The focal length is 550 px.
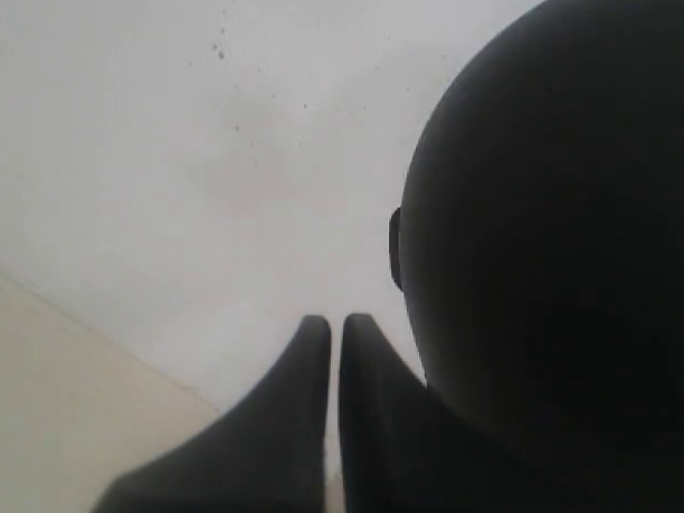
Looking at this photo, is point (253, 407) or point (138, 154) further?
point (138, 154)

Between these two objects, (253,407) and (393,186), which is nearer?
(253,407)

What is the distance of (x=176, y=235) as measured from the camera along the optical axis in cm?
59.6

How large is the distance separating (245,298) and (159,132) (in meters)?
0.219

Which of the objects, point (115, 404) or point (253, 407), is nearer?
point (253, 407)

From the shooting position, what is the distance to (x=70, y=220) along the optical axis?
566 mm

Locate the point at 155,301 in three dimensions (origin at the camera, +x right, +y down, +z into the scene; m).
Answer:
(-0.213, 0.051, 0.635)

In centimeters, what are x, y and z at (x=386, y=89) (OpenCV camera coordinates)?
(4.4, -16.6, 53.9)

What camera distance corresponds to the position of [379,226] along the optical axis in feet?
2.045

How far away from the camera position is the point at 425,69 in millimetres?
535

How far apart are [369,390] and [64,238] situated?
57.2 centimetres

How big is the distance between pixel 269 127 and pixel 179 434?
1.253 ft

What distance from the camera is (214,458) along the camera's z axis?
6.3cm

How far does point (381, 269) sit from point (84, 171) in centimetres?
33.6

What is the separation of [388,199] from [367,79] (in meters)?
0.135

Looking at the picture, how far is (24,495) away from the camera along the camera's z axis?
45.1cm

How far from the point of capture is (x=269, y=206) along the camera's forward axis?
593mm

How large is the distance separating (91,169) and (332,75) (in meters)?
0.254

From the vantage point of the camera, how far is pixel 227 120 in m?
0.534

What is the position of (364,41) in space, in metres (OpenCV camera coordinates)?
(0.022, -0.203, 0.512)

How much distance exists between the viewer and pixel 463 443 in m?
0.070
